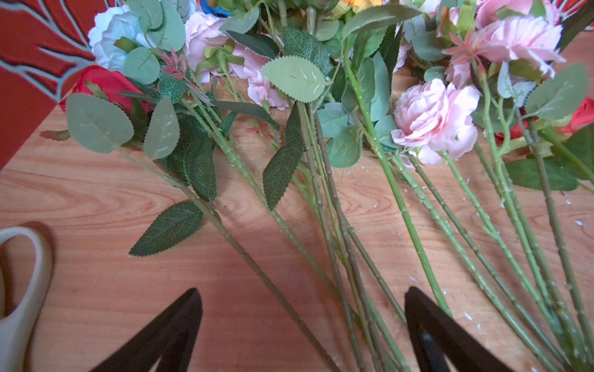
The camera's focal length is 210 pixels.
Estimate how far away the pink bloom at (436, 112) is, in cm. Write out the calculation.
Actual size ~ 5.6 cm
Edges: (432, 150), (441, 80)
Apparent size = sqrt((441 - 432)**2 + (150 - 80)**2) = 71 px
Distance from the camera = focal length * actual size / apparent size = 210 * 5.6 / 71 = 16.6 cm
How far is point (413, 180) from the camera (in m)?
0.18
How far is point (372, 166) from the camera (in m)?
0.20
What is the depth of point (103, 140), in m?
0.15
